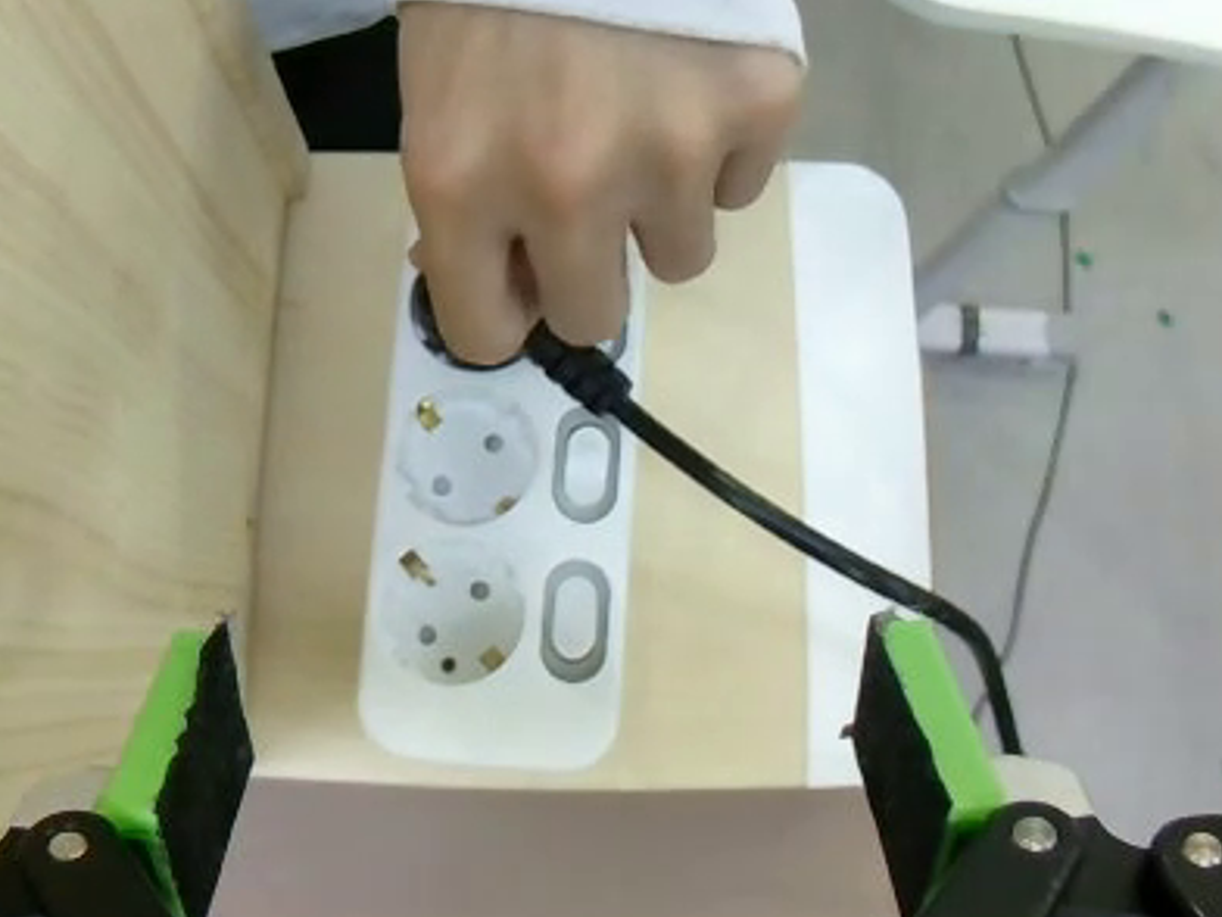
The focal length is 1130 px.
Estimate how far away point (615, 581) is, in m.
0.29
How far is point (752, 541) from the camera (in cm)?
33.2
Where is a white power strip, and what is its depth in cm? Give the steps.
Position in the image: (503, 509)
Opposite edges: (378, 509), (630, 536)
Apparent span = √((630 − 378)² + (536 − 509)²) = 253 px
Physical span ≈ 6.7 cm
Distance = focal length × physical span ÷ apparent span = 1130 × 6.7 ÷ 253 = 29.9 cm
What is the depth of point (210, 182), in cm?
26.8
